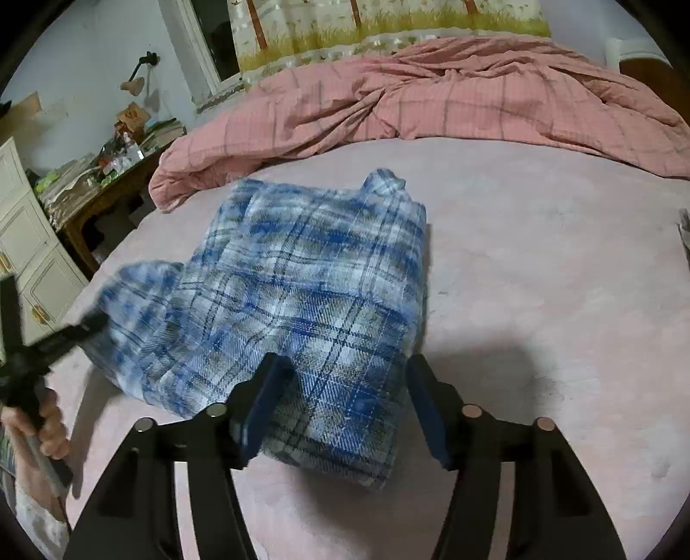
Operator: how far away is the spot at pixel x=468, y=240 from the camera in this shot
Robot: ~220 mm
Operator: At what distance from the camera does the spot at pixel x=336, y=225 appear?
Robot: ~167 mm
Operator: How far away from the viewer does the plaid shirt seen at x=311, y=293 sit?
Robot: ~141 mm
